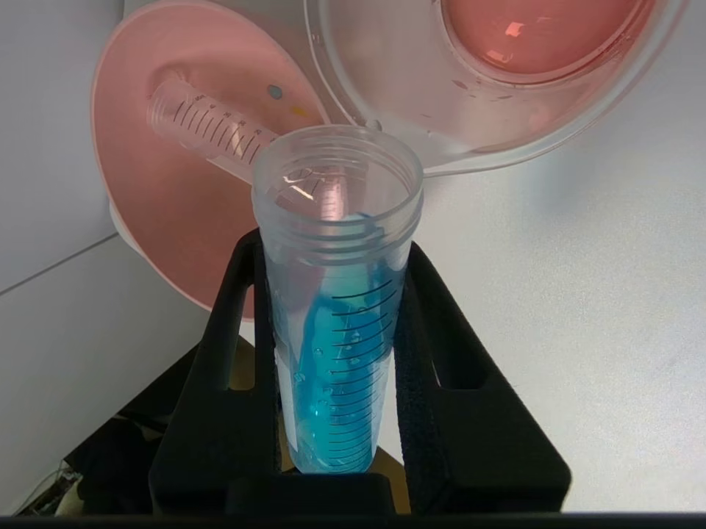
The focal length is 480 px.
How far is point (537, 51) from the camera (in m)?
0.189
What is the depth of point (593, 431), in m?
0.253
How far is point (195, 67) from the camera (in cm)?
25.0
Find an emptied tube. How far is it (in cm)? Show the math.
Position in the image: (193, 120)
Edge pixels: (195, 151), (222, 102)
Span in pixels = √((222 - 195)² + (151 - 102)²) = 56 px
Physical span ≈ 2.8 cm
Depth = focal length × physical span / span in pixels = 480 × 2.8 / 56 = 24.0 cm
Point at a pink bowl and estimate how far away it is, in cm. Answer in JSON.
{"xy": [187, 39], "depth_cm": 22.6}
